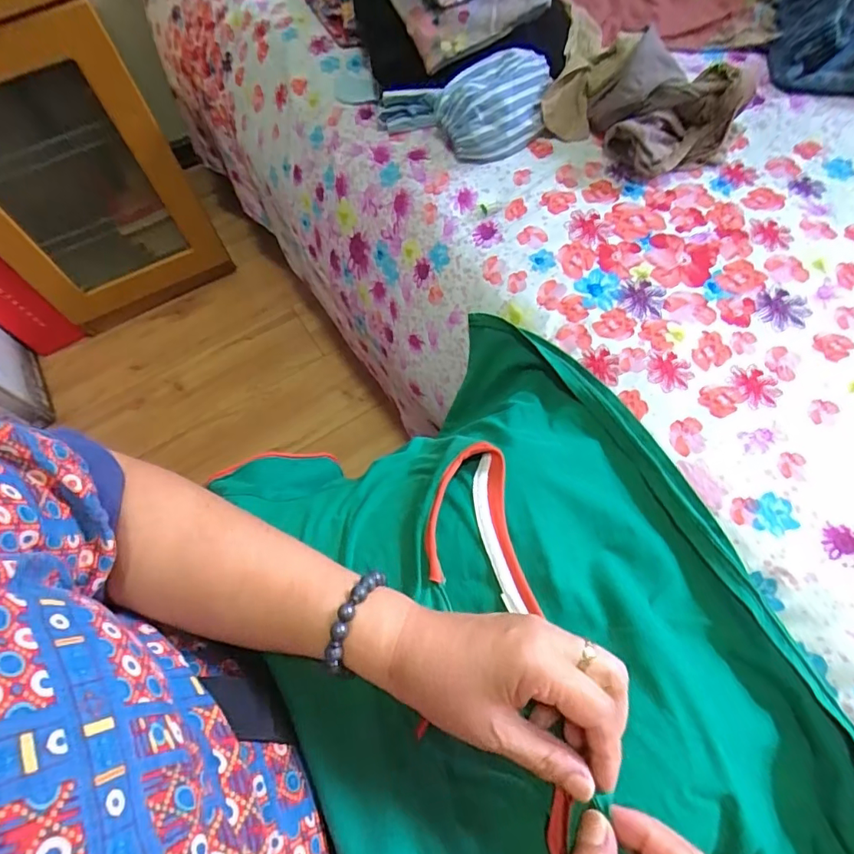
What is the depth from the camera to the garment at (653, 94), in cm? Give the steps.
Opposite edges: (583, 81), (725, 151)
Physical size across the view ≈ 15.2 cm
Apparent size = √((725 - 583)² + (151 - 81)²) = 158 px
Focal length ≈ 520 px
Depth = focal length · physical size / apparent size = 520 · 15.2 / 158 = 50.0 cm
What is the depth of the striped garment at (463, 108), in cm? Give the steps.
Opposite edges: (379, 124), (548, 65)
Physical size across the view ≈ 18.6 cm
Apparent size = √((548 - 379)² + (124 - 65)²) = 179 px
Depth = focal length · physical size / apparent size = 520 · 18.6 / 179 = 54.0 cm
